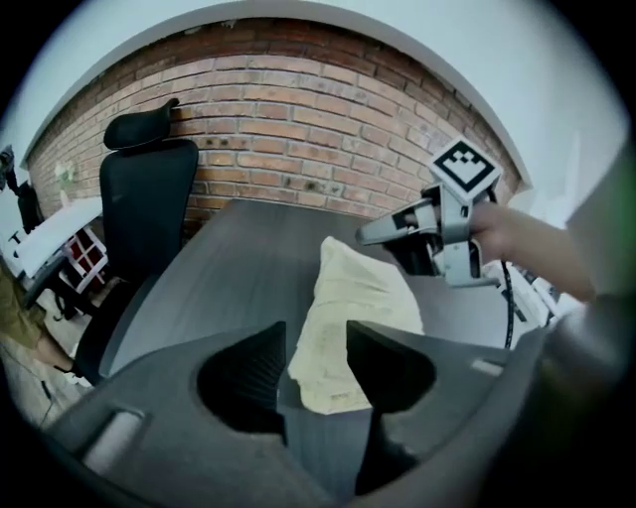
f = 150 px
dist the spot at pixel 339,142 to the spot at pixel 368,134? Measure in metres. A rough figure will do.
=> Roughly 0.11 m.
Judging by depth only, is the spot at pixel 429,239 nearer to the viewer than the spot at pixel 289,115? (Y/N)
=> Y.
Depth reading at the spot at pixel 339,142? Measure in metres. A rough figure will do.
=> Roughly 0.46 m.
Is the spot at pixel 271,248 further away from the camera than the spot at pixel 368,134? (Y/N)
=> N.
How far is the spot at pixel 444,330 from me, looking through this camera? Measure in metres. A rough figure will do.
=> Roughly 0.25 m.
